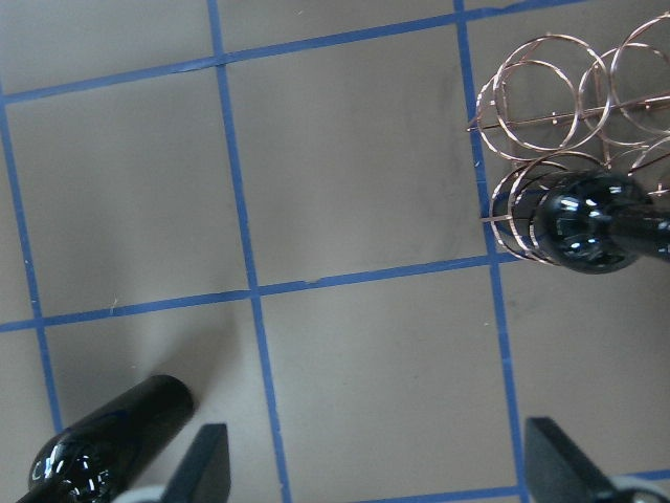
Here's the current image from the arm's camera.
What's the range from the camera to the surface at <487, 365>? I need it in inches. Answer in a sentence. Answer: The range from the camera to the surface at <487, 365> is 19.3 inches.
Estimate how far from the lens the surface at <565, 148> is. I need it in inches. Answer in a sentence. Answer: Along the camera's viewing axis, the surface at <565, 148> is 18.2 inches out.
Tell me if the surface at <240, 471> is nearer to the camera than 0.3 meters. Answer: No
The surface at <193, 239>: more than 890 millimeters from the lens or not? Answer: No
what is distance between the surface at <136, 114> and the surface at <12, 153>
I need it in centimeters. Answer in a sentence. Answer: The estimated distance from the surface at <12, 153> to the surface at <136, 114> is 14.5 centimeters.
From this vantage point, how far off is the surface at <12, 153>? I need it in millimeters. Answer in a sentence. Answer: The z-distance from the camera to the surface at <12, 153> is 516 millimeters.
